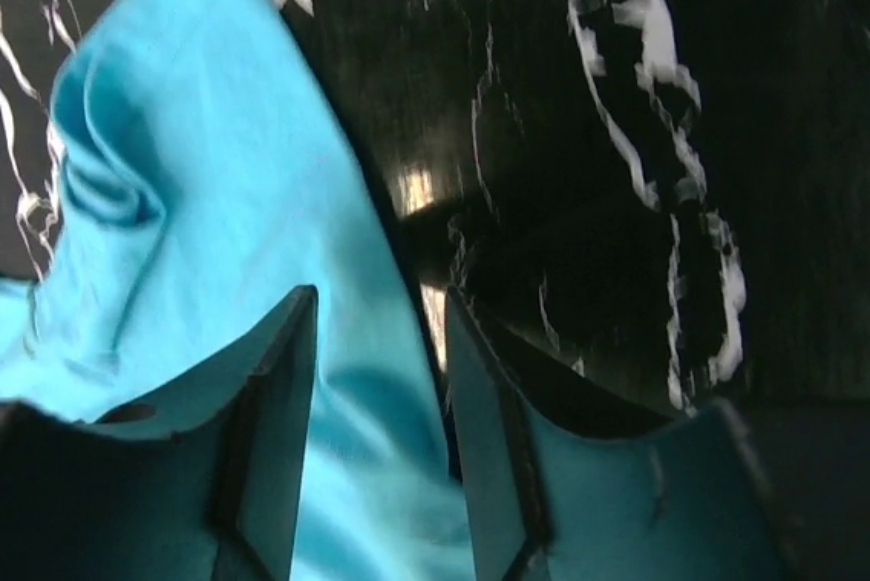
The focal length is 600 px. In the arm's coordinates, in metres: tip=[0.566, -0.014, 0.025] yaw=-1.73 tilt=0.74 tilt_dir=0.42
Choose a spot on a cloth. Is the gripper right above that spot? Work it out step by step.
Cloth: at (215, 193)
Spot straight below the gripper: (393, 287)
Error right in the picture: about -0.056 m
Error up in the picture: about 0.020 m
Picture right, in the arm's axes = (cos(yaw), sin(yaw)) = (cos(-1.73), sin(-1.73)) = (-0.159, -0.987)
Picture up, in the arm's axes = (-sin(yaw), cos(yaw)) = (0.987, -0.159)
Move = error right * picture right + error up * picture up = -0.056 * (-0.159, -0.987) + 0.020 * (0.987, -0.159) = (0.029, 0.052) m
Target = tip + move = (0.566, -0.014) + (0.029, 0.052) = (0.595, 0.038) m
Length of the move = sqrt(0.029^2 + 0.052^2) = 0.060 m
Lined up (within 0.02 m)? 0.060 >= 0.02, so no
